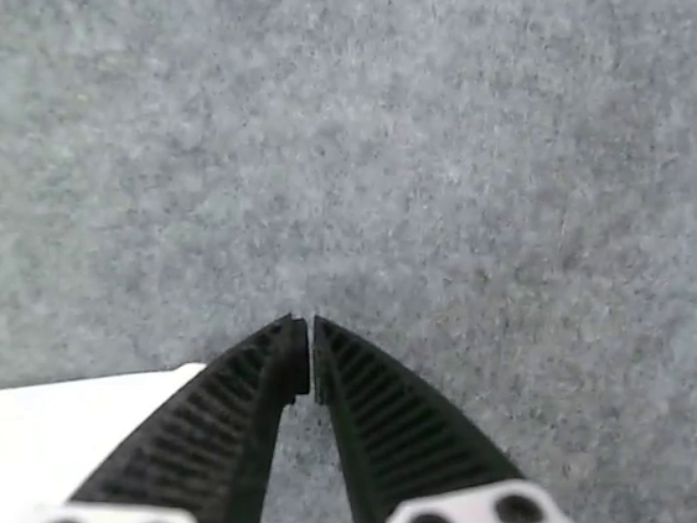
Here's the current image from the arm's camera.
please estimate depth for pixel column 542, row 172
146 millimeters
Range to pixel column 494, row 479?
84 millimeters
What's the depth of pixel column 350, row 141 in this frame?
139 millimeters
